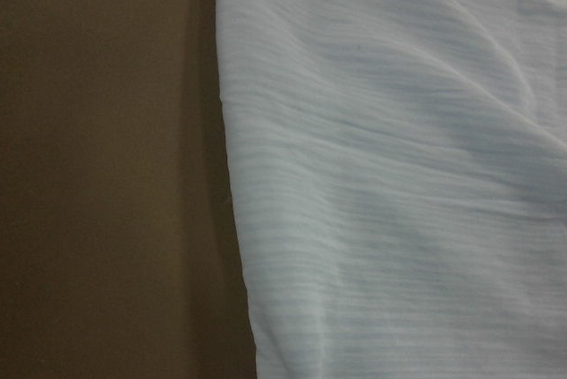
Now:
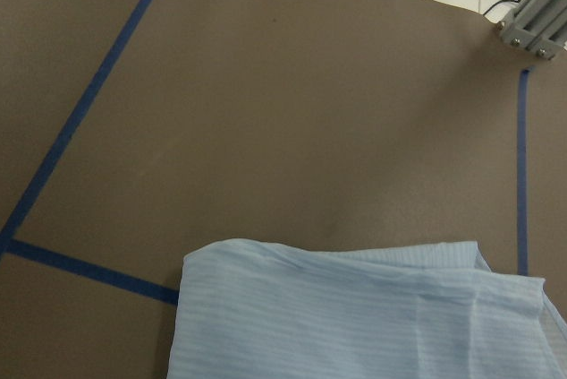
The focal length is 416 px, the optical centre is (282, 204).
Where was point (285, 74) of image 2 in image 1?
out of view
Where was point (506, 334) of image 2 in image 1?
out of view
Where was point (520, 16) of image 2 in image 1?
out of view
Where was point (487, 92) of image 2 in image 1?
out of view
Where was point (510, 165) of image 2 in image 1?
out of view
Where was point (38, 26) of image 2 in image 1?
out of view
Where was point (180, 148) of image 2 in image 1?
out of view
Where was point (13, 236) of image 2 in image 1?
out of view
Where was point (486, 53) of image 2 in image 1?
out of view
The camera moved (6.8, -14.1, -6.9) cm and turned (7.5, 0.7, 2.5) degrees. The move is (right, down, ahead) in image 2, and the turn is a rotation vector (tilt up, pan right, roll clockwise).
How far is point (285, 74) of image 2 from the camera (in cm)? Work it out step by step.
Match in image 1: out of view, so can't triangulate
Depth by eye ≈ 39.6 cm
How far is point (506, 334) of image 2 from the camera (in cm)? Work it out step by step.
Match in image 1: out of view, so can't triangulate
Depth by eye ≈ 33.6 cm
